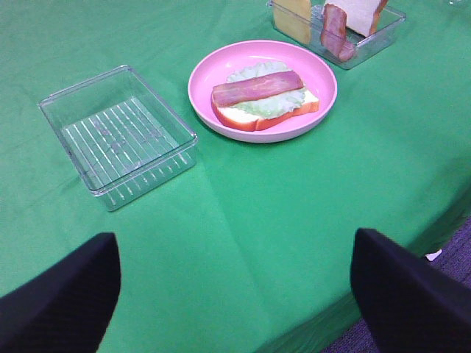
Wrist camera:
If you rotated this photo by 180 degrees, would the bread at (x=362, y=12) be the higher of the two, compared with the reddish-pink bacon strip at (x=255, y=88)? -> no
Would a right-to-left scan of this photo reach the reddish-pink bacon strip at (x=255, y=88) before the bread at (x=362, y=12)? -> no
Assuming the lens faces south, is the reddish-pink bacon strip at (x=255, y=88) west or east of the bread at (x=362, y=12)? -> east
